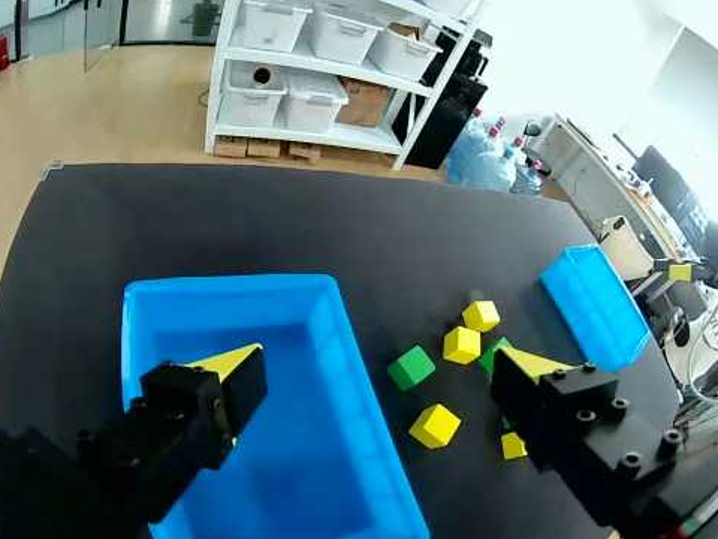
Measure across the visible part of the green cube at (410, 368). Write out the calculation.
Real size ~ 4.0 cm
Endpoints: (393, 381), (428, 356)
Size in the image = sqrt((428 - 393)**2 + (381 - 356)**2) = 43 px
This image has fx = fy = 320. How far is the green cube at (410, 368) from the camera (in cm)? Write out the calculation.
Distance from the camera = focal length * real size / size in the image = 320 * 4.0 / 43 = 29.8 cm
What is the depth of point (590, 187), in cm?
271.6
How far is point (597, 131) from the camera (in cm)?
292.8
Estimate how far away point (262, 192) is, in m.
0.379
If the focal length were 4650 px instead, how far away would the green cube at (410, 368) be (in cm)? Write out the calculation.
Distance from the camera = focal length * real size / size in the image = 4650 * 4.0 / 43 = 432.6 cm
